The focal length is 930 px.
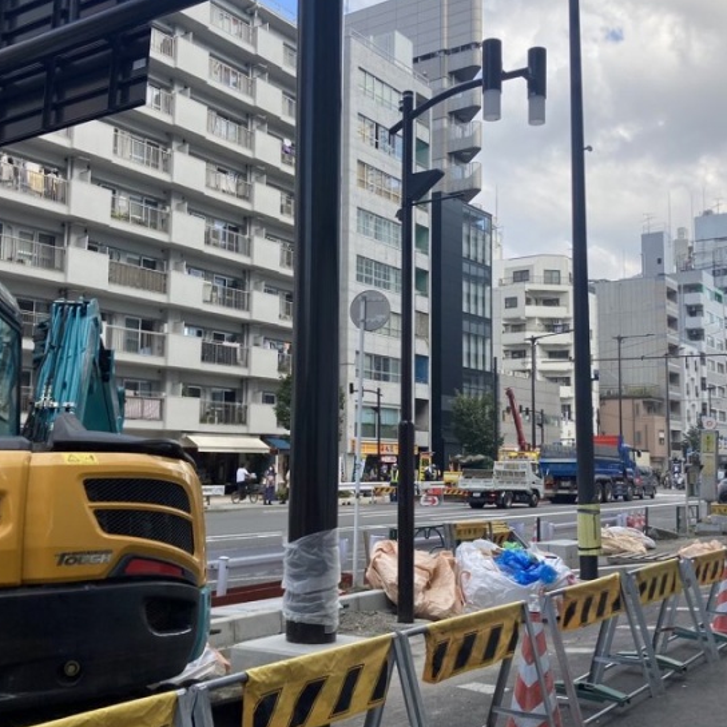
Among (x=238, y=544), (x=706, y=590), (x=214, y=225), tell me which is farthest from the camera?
(x=214, y=225)

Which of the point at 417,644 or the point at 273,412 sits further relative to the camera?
the point at 273,412

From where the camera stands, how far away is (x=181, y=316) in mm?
42337

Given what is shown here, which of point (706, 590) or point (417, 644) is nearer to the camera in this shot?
point (417, 644)

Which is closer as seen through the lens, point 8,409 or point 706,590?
point 8,409

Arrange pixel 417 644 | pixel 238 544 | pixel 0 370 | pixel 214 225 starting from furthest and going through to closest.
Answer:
pixel 214 225
pixel 238 544
pixel 417 644
pixel 0 370

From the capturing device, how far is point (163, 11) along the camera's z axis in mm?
7568

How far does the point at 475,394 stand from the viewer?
72185 mm

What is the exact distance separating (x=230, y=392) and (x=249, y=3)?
19682 mm

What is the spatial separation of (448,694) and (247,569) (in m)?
7.55

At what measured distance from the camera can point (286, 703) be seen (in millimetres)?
4194

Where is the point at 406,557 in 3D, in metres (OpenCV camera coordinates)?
(0.48, 2.16, 10.33)

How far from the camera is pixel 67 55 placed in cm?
918

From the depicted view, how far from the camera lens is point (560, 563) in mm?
12050

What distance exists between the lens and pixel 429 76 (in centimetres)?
7804

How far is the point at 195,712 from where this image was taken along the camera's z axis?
369 centimetres

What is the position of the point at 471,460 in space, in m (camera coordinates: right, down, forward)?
(5.62, 5.06, 48.46)

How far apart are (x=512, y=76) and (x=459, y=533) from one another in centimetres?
740

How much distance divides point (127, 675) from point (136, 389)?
123 feet

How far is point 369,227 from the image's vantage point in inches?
2324

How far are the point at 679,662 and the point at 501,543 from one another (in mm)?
7533

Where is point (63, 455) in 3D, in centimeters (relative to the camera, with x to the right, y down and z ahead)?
(-124, 38, 387)

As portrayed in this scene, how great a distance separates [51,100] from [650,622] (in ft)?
28.5
